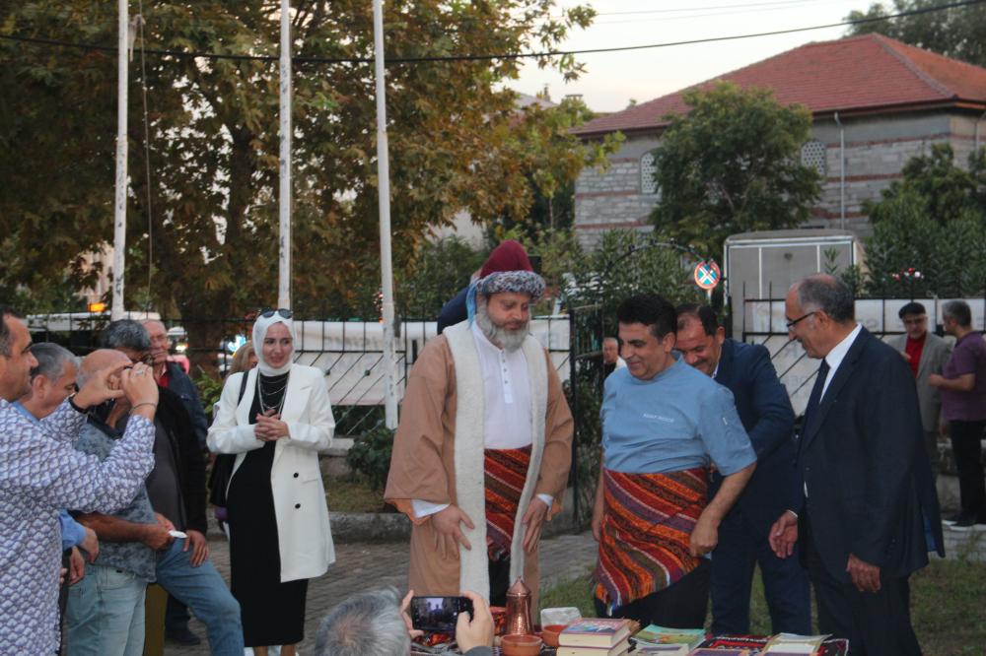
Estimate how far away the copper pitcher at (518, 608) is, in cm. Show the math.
Edge pixels: (518, 581), (518, 635)
Physical size ≈ 17.8 cm
Size in the image = 635 − 581 = 54 px
Focal length ≈ 1250 px
Depth = focal length × physical size ÷ size in the image = 1250 × 17.8 ÷ 54 = 412.0 cm
